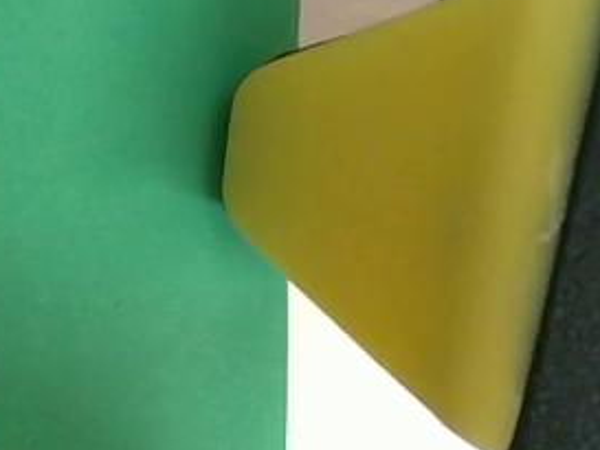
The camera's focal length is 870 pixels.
(1) I need the actual distance from the point at (425, 433) to the point at (220, 42), not the on-screen one. (Unit: m)
Solution: 0.06
(2) camera to the point at (390, 437) distance pls
(Unit: m)
Solution: 0.11
(3) Give the 3D distance separating the point at (60, 106) and the point at (390, 437). (Unit: m)
Solution: 0.06
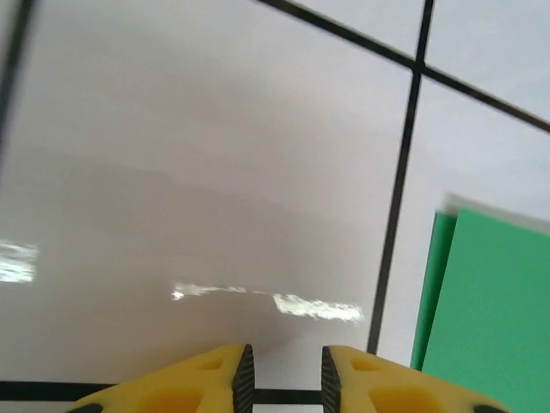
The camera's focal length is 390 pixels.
(4) I need the actual distance from the point at (282, 323) to the point at (328, 26), not the on-screen one. (Unit: m)
Solution: 0.08
(5) camera to the point at (460, 360) distance pls
(Unit: m)
Solution: 0.13
(6) Give the 3D distance separating the point at (52, 408) and the point at (398, 129). (Unit: m)
Solution: 0.11
